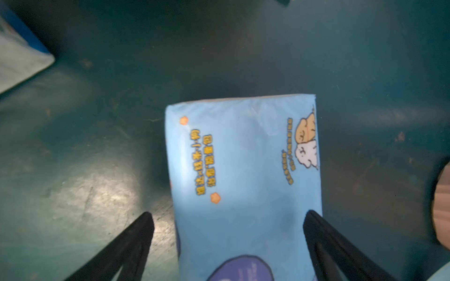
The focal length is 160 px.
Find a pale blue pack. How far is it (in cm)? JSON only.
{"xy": [243, 170], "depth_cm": 8.7}
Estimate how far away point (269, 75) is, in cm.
16.0
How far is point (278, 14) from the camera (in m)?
0.162
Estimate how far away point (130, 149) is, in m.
0.123
